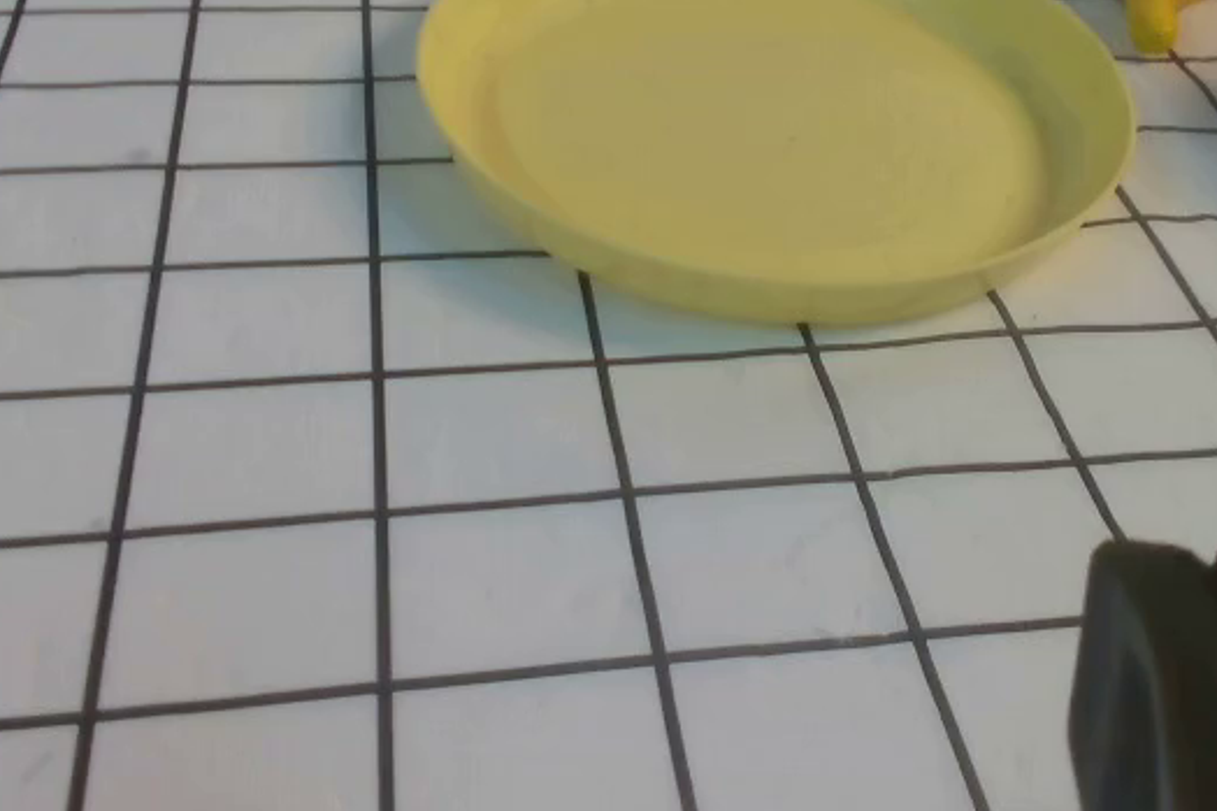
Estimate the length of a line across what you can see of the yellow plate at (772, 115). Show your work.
Actual size ≈ 17.7 cm
Edge pixels: (418, 75), (1127, 153)
Size in the image = √((1127 - 418)² + (153 - 75)²) = 713 px
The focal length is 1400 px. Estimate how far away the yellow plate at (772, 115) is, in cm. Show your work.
Depth = focal length · actual size / size in the image = 1400 · 17.7 / 713 = 34.8 cm
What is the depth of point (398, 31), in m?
0.405
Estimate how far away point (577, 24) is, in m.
0.409
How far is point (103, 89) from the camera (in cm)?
37.3
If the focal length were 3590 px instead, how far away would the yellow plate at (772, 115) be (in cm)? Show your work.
Depth = focal length · actual size / size in the image = 3590 · 17.7 / 713 = 89.1 cm
